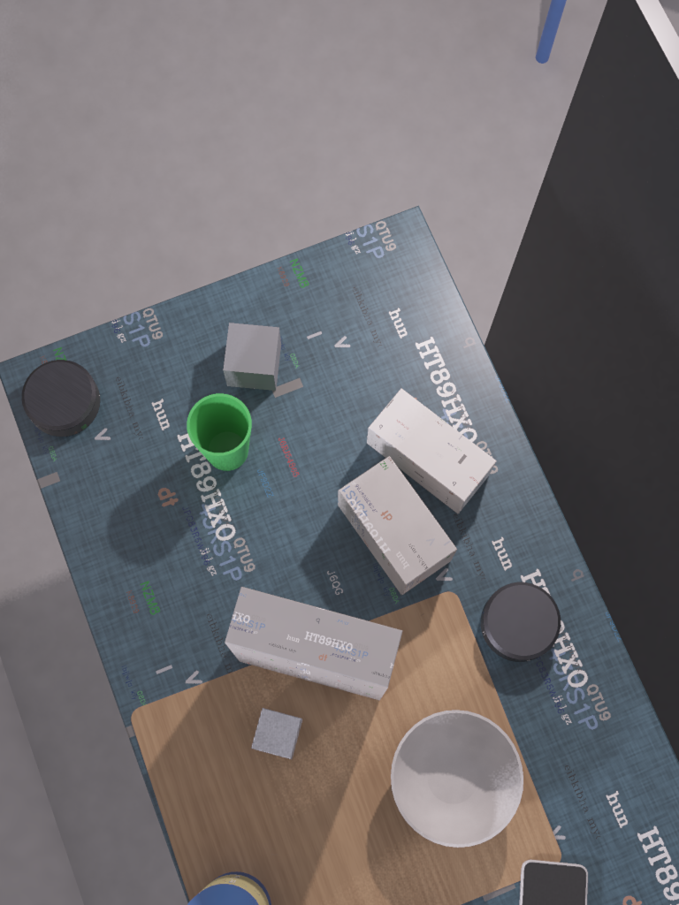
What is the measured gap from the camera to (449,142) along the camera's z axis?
8.151 ft

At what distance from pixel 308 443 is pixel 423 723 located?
0.346m

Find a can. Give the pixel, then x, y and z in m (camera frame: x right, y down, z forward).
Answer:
(61, 398), at (-0.317, -0.062, 1.388)

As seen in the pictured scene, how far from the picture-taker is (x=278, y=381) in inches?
56.37

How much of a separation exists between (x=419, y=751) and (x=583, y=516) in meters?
0.807

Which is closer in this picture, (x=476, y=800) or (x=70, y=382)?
(x=476, y=800)

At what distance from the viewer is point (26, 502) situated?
228.5cm

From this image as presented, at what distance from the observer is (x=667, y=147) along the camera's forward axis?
4.027ft

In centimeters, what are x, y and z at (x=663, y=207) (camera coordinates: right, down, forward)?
(34.3, -25.9, 128.7)

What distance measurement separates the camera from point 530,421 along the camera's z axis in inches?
82.92

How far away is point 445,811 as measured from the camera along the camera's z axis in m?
1.302

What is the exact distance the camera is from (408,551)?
1.304 metres

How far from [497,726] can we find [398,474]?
0.943 feet

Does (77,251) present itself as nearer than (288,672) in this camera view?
No

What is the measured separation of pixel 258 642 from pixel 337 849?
29.1 cm

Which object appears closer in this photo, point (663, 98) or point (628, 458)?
point (663, 98)

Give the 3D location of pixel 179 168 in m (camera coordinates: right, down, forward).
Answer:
(-0.323, -0.575, 2.465)

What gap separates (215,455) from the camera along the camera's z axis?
129.7 centimetres
